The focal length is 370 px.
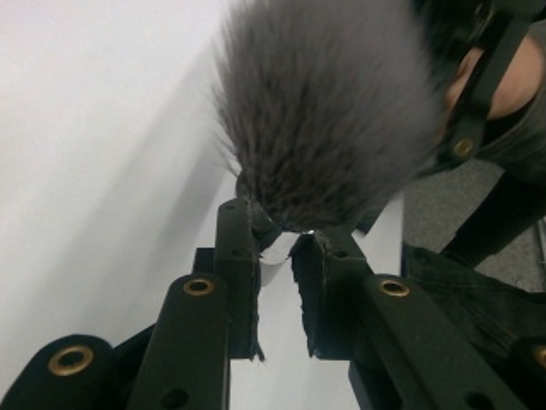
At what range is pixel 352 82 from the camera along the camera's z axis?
0.062m

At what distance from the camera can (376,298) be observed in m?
0.072

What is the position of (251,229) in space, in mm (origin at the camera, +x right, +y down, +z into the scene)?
(-6, 6, 93)

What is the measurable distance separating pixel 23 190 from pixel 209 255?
0.179m

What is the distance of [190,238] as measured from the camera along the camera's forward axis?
0.224 meters

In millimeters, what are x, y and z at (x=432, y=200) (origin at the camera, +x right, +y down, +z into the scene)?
(480, -13, 1166)

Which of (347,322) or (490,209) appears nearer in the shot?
(347,322)

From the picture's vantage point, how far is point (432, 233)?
1100 mm

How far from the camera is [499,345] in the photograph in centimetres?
31.6

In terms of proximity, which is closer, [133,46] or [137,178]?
[137,178]

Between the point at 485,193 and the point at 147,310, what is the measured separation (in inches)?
50.79

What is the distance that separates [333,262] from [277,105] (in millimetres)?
38

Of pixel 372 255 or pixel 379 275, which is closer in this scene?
pixel 379 275

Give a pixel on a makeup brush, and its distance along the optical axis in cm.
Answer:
[323, 111], 6.3 cm

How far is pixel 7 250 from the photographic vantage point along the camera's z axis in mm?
190

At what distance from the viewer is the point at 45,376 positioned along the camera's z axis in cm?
5.2

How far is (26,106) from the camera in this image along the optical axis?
0.784 ft

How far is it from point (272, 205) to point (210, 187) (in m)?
0.183
